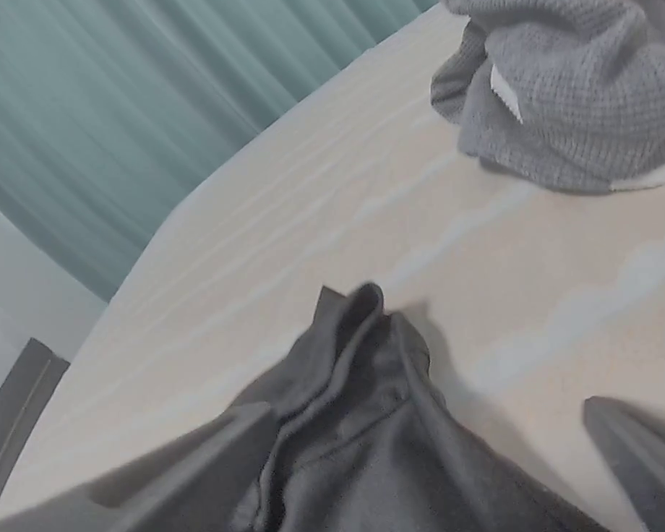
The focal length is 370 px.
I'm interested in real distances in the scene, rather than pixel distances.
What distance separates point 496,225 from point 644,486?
0.397 ft

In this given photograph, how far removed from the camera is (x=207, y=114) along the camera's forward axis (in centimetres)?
144.8

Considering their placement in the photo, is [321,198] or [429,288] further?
[321,198]

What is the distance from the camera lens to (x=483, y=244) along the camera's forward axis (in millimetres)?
154

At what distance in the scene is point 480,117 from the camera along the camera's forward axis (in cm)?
16.6

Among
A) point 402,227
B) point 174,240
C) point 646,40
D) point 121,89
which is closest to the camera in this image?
point 646,40

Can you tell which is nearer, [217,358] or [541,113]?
[541,113]

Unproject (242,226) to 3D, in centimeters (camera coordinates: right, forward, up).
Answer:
(-11.2, 46.7, 4.7)

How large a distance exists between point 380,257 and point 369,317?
0.056 metres

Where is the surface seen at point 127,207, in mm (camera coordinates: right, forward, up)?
(-1048, 1831, 268)

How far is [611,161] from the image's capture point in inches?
4.16

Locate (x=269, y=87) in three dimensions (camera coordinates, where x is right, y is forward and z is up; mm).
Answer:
(-258, 1343, 665)

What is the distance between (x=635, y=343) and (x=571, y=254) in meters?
0.044

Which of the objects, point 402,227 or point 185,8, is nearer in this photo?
point 402,227

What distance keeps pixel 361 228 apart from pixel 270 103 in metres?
1.319

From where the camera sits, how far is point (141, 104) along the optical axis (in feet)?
4.755

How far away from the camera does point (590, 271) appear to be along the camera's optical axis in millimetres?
108

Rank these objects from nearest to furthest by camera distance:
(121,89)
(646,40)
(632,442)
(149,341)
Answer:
1. (632,442)
2. (646,40)
3. (149,341)
4. (121,89)

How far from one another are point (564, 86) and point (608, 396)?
0.335ft

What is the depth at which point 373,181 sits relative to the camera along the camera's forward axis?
0.923 feet

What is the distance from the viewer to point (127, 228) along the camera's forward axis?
6.305 ft

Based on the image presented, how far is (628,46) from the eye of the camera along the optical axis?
0.087m

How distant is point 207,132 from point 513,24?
1.558 meters
